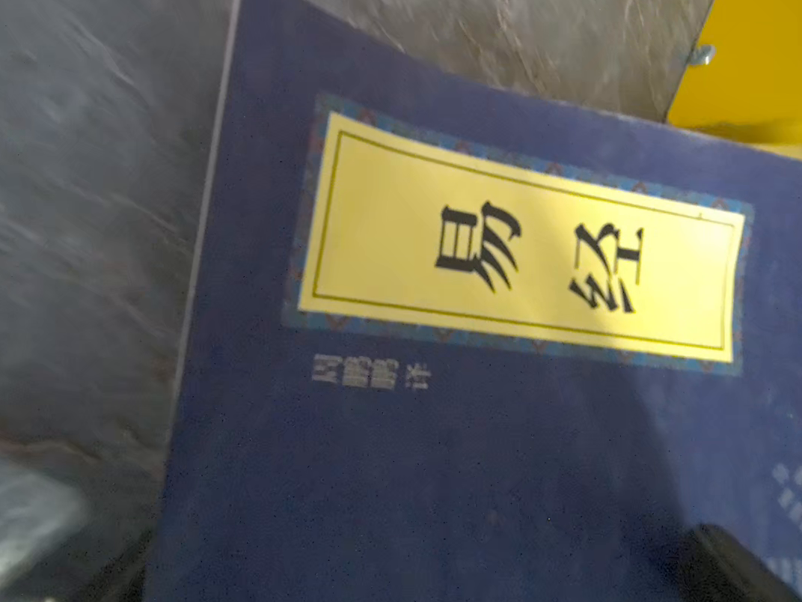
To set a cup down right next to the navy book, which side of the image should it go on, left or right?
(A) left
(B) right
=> B
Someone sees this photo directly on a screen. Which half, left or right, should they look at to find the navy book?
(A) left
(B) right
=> B
